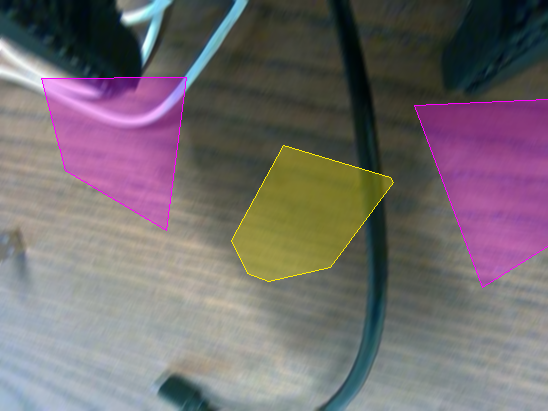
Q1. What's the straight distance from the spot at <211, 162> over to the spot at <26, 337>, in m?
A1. 0.169 m

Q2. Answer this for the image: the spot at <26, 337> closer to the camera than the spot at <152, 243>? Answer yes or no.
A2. No

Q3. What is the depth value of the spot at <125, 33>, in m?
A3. 0.084 m

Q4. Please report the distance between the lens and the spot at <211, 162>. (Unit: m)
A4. 0.137 m

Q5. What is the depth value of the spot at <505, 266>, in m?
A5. 0.114 m

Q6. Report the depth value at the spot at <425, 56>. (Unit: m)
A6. 0.102 m

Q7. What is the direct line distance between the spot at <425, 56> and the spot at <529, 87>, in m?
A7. 0.029 m

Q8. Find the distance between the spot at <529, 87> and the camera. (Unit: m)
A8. 0.096 m

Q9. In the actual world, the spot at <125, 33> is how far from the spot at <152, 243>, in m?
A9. 0.096 m

